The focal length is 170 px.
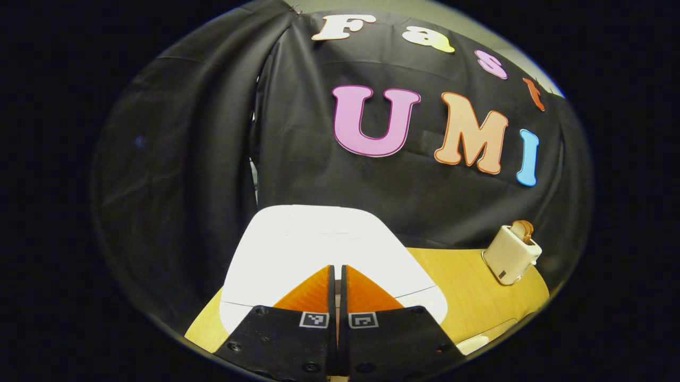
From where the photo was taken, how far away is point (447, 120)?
0.48m

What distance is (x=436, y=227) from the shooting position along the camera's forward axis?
0.63 m

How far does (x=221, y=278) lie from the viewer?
51.3 centimetres

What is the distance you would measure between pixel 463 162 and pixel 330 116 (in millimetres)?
558

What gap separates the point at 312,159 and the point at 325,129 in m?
0.14

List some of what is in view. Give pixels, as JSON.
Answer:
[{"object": "white rice cooker", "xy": [319, 249]}]

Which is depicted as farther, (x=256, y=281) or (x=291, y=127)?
(x=291, y=127)

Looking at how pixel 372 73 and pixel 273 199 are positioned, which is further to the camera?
pixel 273 199

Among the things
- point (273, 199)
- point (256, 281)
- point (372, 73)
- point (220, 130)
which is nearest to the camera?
point (256, 281)

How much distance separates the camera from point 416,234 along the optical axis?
656 millimetres

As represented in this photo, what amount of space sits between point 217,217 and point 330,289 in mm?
619

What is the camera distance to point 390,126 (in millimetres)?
551

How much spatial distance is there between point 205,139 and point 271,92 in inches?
13.21

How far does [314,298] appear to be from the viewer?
0.294 ft

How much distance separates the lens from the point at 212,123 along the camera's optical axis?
394mm

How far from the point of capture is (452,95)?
435 millimetres

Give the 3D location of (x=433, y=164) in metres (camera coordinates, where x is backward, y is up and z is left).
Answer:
(-0.557, 0.121, -0.345)

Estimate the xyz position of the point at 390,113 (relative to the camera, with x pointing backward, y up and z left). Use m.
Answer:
(-0.535, 0.330, -0.181)
